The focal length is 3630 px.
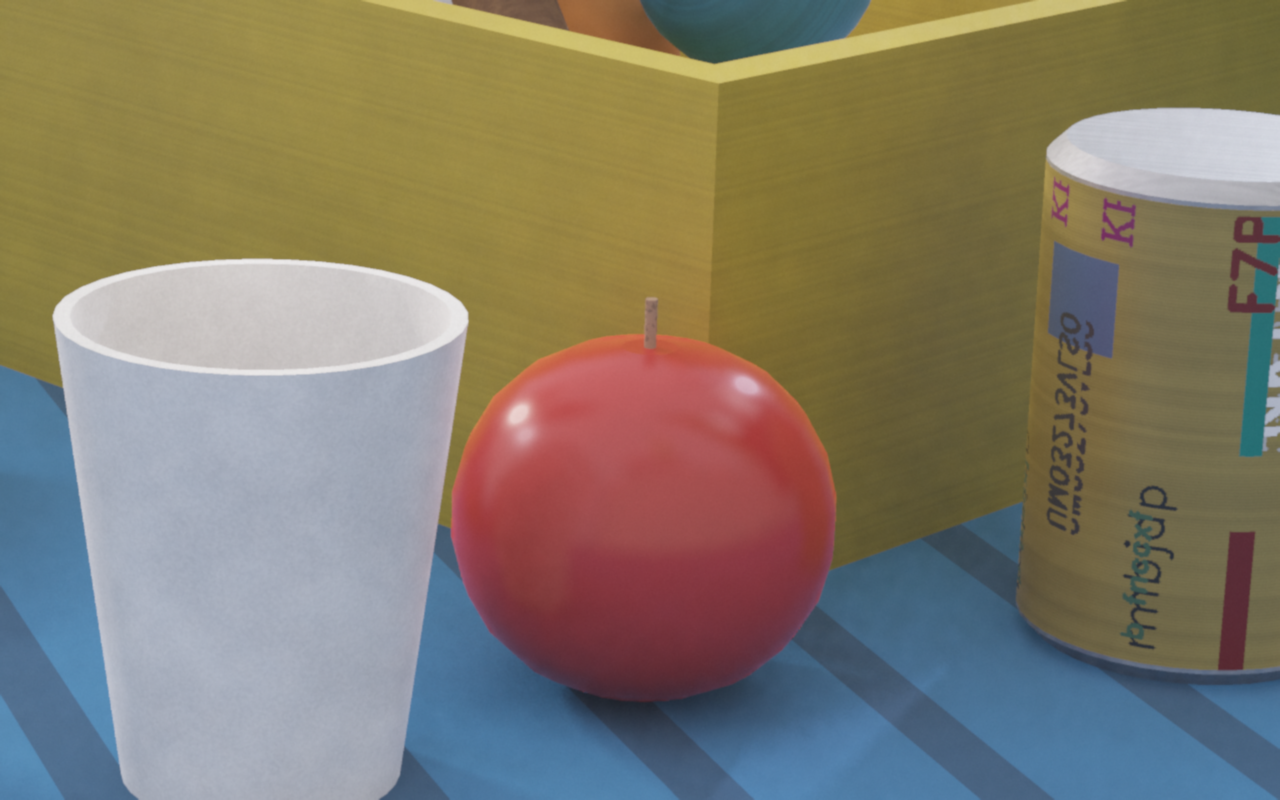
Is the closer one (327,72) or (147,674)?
(147,674)

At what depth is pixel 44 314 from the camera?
3.093ft

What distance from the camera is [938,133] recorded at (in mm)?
823

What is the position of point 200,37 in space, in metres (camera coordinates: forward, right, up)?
(0.877, -0.106, 0.087)

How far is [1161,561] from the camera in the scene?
2.495 feet

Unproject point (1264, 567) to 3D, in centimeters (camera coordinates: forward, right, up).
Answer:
(76.0, 13.1, -3.5)

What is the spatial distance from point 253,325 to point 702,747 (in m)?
0.123

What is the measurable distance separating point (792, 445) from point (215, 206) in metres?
0.213

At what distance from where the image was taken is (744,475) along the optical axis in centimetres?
71.9

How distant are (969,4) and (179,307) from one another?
0.375m

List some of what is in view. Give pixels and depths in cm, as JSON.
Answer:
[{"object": "cup", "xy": [260, 515], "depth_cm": 65.9}]

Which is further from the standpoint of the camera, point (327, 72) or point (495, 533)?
point (327, 72)

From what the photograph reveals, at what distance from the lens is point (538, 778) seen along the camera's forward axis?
712 mm

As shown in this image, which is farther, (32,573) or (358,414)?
(32,573)

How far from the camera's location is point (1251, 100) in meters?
0.915

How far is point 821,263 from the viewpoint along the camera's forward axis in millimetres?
803

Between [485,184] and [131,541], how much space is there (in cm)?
17.7

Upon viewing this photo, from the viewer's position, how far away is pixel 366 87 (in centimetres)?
84.0
